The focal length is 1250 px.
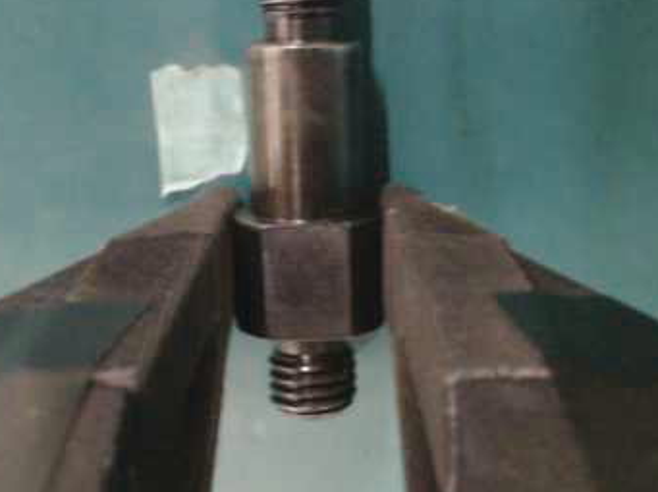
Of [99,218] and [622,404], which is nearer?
[622,404]

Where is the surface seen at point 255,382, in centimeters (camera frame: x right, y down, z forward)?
(-1.0, 1.9, 17.2)

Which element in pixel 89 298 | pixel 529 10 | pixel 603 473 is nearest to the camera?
pixel 603 473

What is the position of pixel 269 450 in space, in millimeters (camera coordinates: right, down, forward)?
(-8, 28, 175)

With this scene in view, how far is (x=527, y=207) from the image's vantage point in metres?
0.165

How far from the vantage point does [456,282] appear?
4.39 inches

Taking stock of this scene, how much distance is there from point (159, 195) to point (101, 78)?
0.056ft

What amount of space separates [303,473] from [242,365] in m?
0.018

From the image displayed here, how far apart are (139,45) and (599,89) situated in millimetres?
59

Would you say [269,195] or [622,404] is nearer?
[622,404]

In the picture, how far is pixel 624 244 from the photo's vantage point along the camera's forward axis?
16.7 centimetres

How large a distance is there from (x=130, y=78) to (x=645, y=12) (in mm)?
66

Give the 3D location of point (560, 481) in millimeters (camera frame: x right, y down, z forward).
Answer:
(13, 14, 73)

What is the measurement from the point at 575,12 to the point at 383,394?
5.7cm

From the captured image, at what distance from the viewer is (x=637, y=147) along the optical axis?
0.534 ft

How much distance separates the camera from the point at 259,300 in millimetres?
159

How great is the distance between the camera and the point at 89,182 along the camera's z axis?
163 mm

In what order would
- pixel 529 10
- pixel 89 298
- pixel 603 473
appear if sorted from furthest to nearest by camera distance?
pixel 529 10 > pixel 89 298 > pixel 603 473

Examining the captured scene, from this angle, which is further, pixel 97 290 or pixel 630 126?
pixel 630 126

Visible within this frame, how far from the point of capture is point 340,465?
0.576ft

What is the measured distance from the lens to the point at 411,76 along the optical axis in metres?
0.160

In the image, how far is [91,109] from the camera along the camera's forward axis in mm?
161
